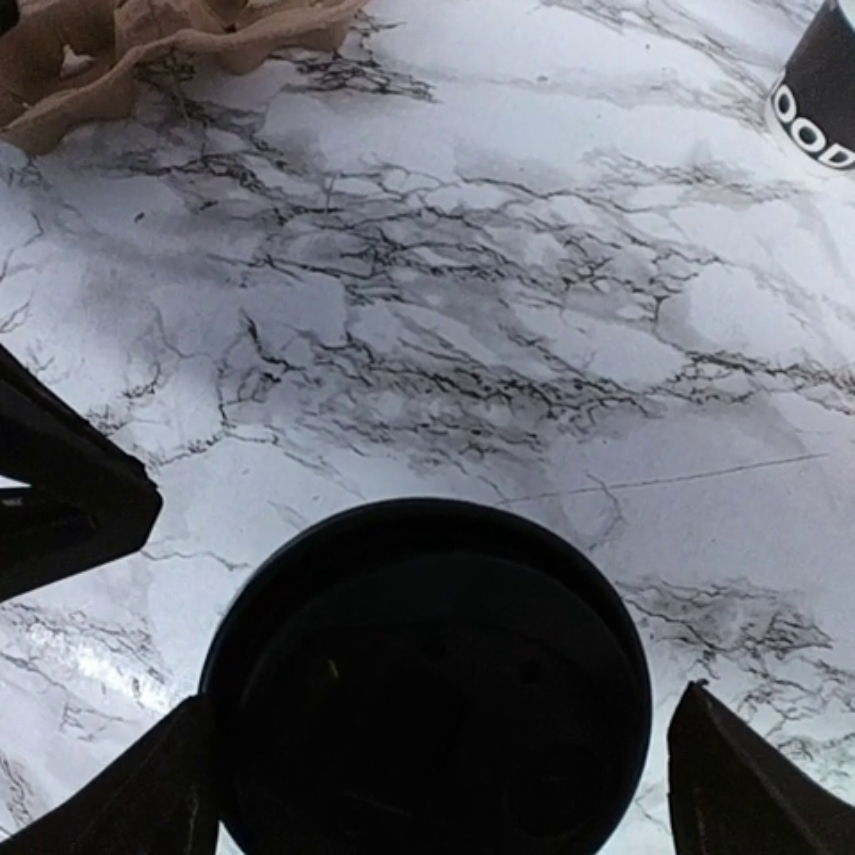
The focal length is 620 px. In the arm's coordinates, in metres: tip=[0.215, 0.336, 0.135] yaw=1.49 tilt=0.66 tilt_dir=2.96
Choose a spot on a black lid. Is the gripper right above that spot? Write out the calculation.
Black lid: at (424, 681)
Where the gripper would land: (445, 733)
Error right in the image ≈ -0.004 m
Error up in the image ≈ 0.011 m
Image right, in the arm's axes = (cos(yaw), sin(yaw)) = (cos(1.49), sin(1.49)) = (0.081, 0.997)
Image up, in the arm's axes = (-sin(yaw), cos(yaw)) = (-0.997, 0.081)
Move = error right × image right + error up × image up = -0.004 × (0.081, 0.997) + 0.011 × (-0.997, 0.081) = (-0.011, -0.003) m
Target = tip + move = (0.215, 0.336) + (-0.011, -0.003) = (0.204, 0.333) m
Length of the move = √((-0.011)² + (-0.003)²) = 0.011 m
Lined up (within 0.02 m)? 0.011 < 0.02, so yes
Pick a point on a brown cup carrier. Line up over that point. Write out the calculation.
Brown cup carrier: at (56, 75)
Where the gripper would land: (445, 733)
Error right in the image ≈ -0.191 m
Error up in the image ≈ 0.261 m
Image right, in the arm's axes = (cos(yaw), sin(yaw)) = (cos(1.49), sin(1.49)) = (0.081, 0.997)
Image up, in the arm's axes = (-sin(yaw), cos(yaw)) = (-0.997, 0.081)
Move = error right × image right + error up × image up = -0.191 × (0.081, 0.997) + 0.261 × (-0.997, 0.081) = (-0.276, -0.169) m
Target = tip + move = (0.215, 0.336) + (-0.276, -0.169) = (-0.061, 0.167) m
Length of the move = √((-0.276)² + (-0.169)²) = 0.324 m
Already lined up (within 0.02 m)? 0.324 ≥ 0.02, so no
